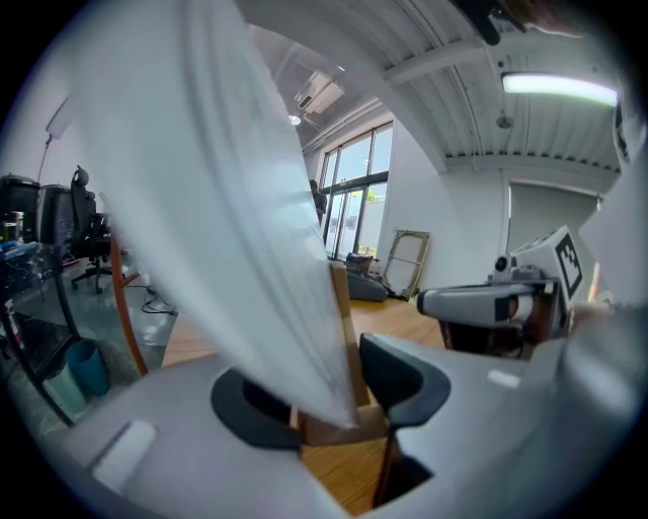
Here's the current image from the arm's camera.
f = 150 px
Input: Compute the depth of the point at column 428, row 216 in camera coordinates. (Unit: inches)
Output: ~96.6 in
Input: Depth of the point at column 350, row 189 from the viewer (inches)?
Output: ~176.6 in
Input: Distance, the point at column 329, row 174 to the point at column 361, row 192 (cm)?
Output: ~197.2 cm
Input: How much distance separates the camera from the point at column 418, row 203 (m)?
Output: ~2.608 m
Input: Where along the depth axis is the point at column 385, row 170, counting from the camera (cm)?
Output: ~358.1 cm
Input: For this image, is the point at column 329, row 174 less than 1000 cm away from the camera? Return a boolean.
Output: true
